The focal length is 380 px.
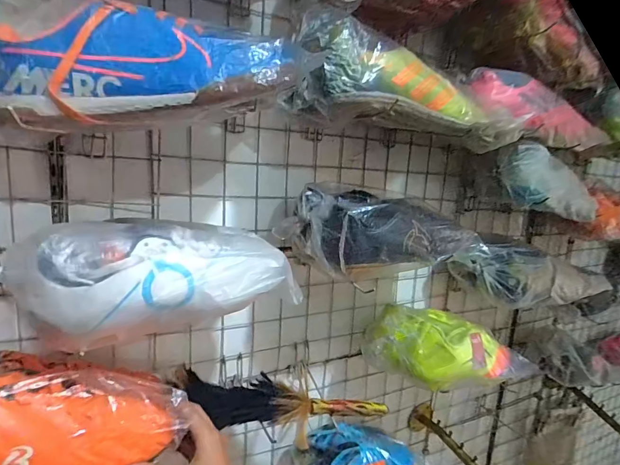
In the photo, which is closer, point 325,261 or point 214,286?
point 214,286

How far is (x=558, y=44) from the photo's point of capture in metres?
0.573

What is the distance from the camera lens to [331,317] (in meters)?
0.696

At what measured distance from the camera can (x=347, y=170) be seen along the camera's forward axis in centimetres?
65.6

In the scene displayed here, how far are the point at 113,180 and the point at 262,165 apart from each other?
207mm

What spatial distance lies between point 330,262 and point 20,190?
15.11 inches

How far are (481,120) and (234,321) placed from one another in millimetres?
471

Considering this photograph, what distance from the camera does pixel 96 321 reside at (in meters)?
0.337

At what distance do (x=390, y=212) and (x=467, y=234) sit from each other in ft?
0.527

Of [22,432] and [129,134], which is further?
[129,134]

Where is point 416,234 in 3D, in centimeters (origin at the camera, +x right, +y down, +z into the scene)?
(14.7, 0.3, 52.1)

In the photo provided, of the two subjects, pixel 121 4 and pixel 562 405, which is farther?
pixel 562 405

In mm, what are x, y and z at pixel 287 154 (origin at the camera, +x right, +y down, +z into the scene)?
(-35, -123, 600)

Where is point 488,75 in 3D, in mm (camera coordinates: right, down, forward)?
(268, -236, 566)

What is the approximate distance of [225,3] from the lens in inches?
20.12

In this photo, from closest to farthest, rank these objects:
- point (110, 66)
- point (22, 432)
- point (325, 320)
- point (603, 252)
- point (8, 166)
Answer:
point (110, 66) < point (22, 432) < point (8, 166) < point (325, 320) < point (603, 252)

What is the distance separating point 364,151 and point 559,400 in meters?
0.988

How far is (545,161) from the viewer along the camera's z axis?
24.17 inches

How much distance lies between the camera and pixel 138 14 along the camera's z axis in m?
0.312

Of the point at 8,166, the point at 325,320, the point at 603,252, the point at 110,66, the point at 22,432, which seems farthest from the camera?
the point at 603,252

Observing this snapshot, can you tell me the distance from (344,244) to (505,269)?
36.0 centimetres

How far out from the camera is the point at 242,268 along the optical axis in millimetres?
398

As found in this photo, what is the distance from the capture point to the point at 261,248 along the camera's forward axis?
0.445m
